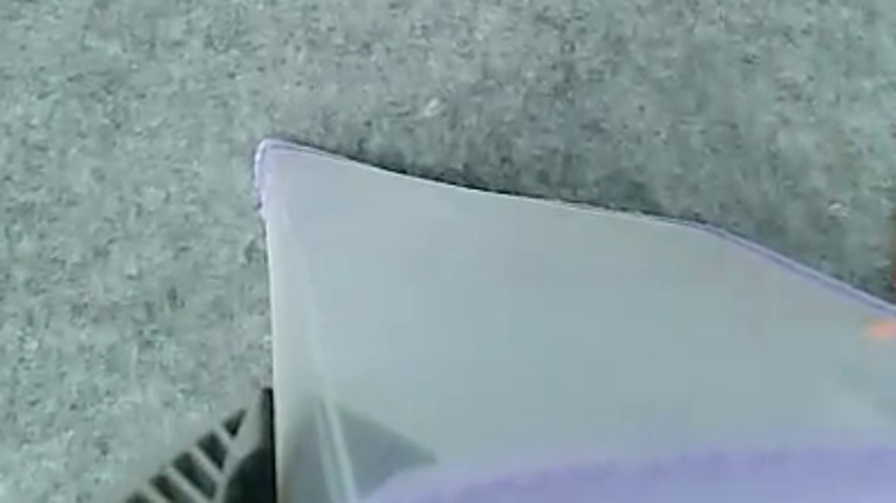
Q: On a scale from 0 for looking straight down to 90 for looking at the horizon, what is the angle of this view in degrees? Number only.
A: 16
